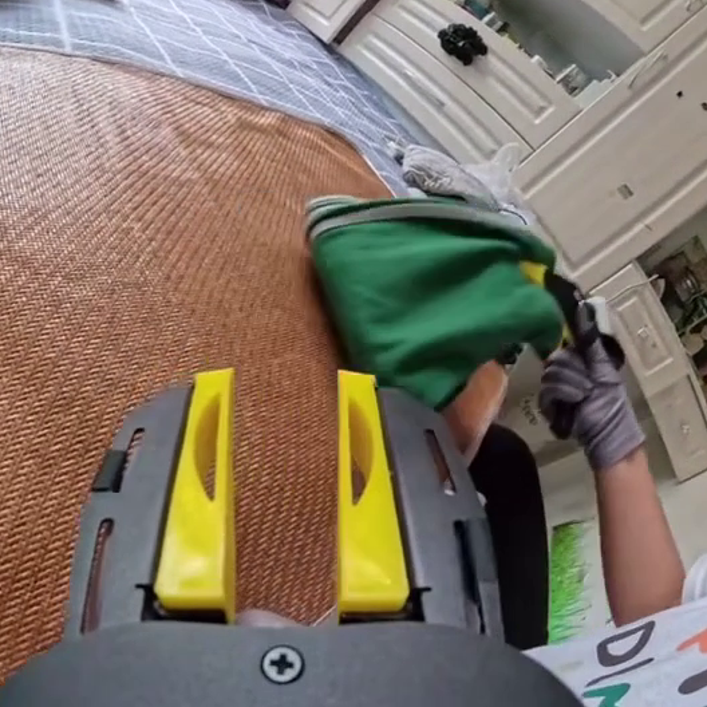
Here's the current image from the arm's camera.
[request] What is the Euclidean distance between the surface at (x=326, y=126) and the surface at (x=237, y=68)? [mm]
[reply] 411 millimetres.
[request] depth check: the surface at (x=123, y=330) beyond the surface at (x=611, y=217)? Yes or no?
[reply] No.
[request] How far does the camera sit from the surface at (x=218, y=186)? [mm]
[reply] 656 millimetres.
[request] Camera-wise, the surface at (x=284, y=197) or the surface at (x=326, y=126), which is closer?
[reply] The surface at (x=284, y=197).
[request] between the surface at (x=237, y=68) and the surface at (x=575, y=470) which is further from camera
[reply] The surface at (x=575, y=470).
